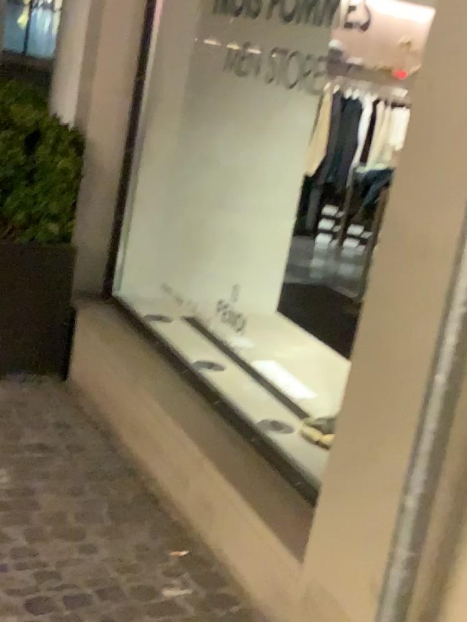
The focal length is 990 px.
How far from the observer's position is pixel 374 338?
2164 millimetres

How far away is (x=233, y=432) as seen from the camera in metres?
3.14

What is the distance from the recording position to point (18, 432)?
360cm

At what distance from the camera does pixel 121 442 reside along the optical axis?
3604 mm

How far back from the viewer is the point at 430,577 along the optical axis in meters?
1.88

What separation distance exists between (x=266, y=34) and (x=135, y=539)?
256 centimetres

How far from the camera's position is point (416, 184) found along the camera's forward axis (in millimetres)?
2081

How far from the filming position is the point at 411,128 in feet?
6.92

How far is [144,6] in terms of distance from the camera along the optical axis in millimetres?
4298

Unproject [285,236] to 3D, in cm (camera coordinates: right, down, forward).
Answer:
(25, -36, 471)

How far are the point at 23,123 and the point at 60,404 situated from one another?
114 cm

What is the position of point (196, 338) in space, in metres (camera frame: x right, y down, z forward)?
(-0.16, 0.12, 4.20)

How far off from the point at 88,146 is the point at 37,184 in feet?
1.18

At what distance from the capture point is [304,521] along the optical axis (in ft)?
8.33

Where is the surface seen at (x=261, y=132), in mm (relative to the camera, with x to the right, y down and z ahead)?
(135, -833, 4650)
